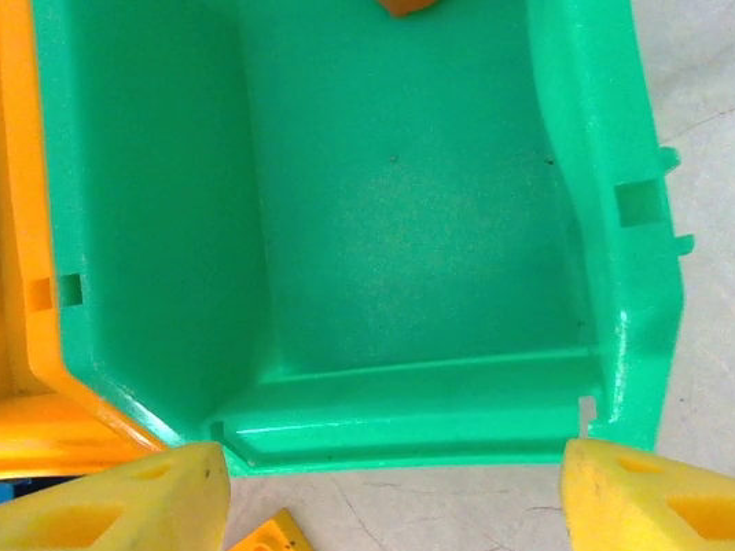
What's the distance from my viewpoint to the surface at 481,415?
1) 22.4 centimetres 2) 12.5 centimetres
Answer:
2
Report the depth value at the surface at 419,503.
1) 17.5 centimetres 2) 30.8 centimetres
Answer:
1
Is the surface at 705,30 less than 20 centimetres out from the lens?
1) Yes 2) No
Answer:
1
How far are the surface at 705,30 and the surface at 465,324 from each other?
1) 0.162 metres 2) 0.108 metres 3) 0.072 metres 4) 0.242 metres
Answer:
2
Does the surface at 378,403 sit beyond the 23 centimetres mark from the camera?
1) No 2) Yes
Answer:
1
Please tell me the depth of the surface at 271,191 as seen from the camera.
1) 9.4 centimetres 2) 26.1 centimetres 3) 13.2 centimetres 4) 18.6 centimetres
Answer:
4
